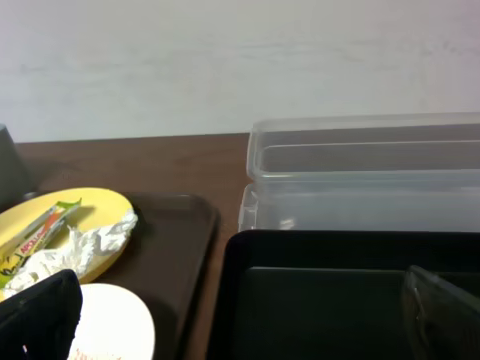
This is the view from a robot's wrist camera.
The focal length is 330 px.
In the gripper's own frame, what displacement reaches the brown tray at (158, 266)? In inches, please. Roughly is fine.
In the gripper frame, the offset from the fingertips to the brown tray at (158, 266) is 3 in to the left, 6 in down and 8 in forward.
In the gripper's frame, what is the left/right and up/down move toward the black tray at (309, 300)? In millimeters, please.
In the gripper's own frame, pointing the fingers straight at the black tray at (309, 300) calls for a shift of 66 mm to the right and 146 mm down.
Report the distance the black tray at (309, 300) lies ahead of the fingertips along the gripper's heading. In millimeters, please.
The approach depth from the fingertips to the black tray at (309, 300) is about 144 mm.
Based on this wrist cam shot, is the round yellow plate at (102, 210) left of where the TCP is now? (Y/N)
Y
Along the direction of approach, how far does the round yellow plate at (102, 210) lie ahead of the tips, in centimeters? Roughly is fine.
The along-axis distance from the fingertips to the round yellow plate at (102, 210) works out to 28 cm.
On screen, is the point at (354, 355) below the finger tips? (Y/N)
Y.
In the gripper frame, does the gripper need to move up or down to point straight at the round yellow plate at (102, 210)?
In gripper coordinates, pointing straight at the round yellow plate at (102, 210) requires the gripper to move down.
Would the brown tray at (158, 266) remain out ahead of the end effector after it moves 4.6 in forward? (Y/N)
Y
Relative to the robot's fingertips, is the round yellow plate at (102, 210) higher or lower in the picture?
In the picture, the round yellow plate at (102, 210) appears higher than the robot's fingertips.
